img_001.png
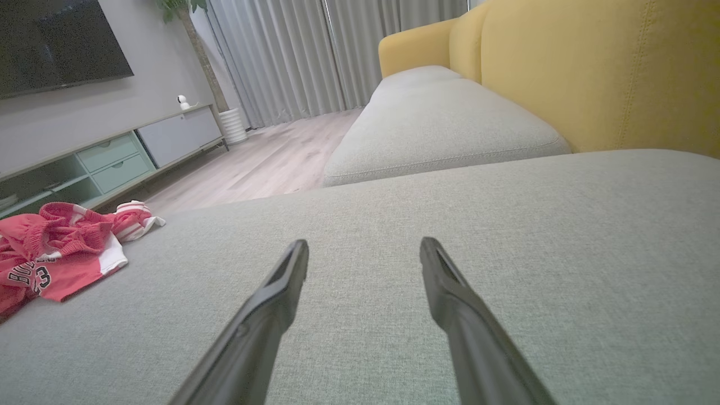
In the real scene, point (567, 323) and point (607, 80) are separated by 0.52 m, point to point.
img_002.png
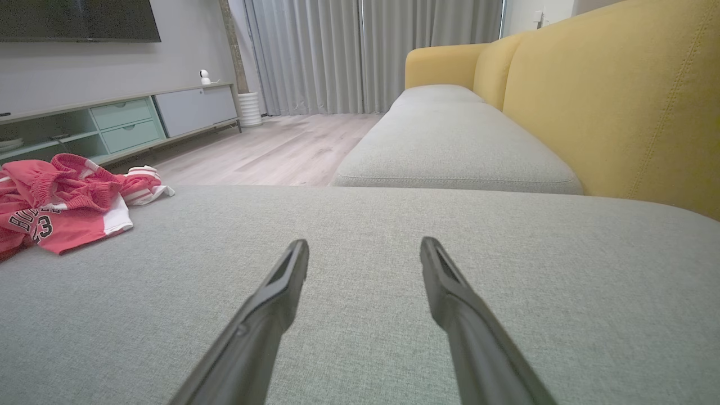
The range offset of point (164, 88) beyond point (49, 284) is 2.18 m.
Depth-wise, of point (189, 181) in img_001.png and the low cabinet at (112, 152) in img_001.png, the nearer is the low cabinet at (112, 152) in img_001.png.
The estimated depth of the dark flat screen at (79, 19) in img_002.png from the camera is 1.70 m.
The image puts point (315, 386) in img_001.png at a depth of 0.18 m.
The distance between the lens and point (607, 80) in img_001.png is 0.46 m.
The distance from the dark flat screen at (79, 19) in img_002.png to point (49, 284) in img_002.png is 2.54 m.
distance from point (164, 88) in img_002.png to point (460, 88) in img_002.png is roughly 2.59 m
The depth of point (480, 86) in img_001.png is 1.09 m.
